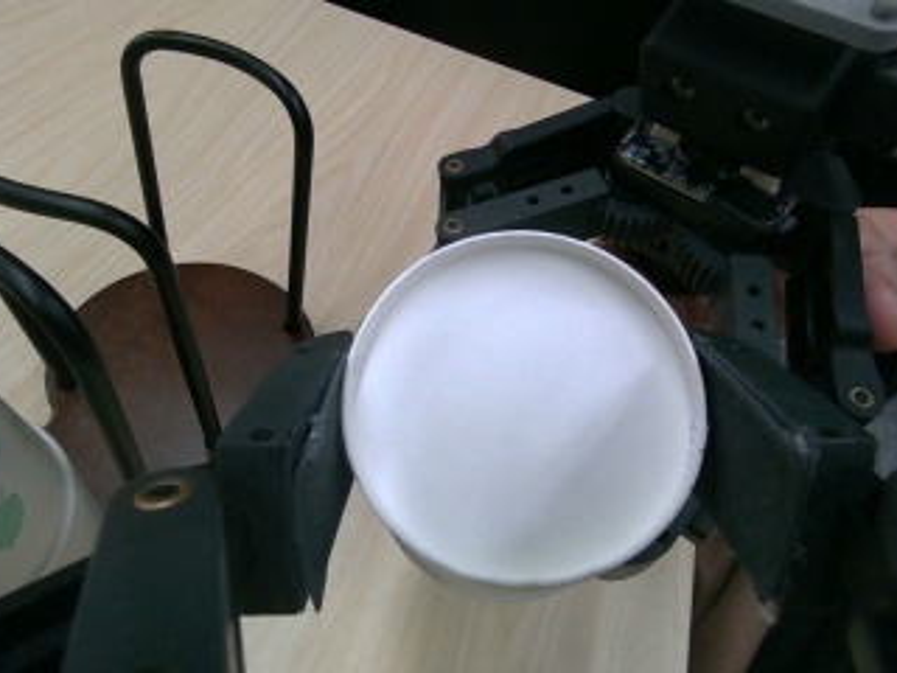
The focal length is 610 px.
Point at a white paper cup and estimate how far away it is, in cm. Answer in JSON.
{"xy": [528, 424], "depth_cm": 8.7}
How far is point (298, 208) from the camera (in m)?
0.225
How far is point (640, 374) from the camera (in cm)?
8.8
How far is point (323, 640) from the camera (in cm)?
21.2
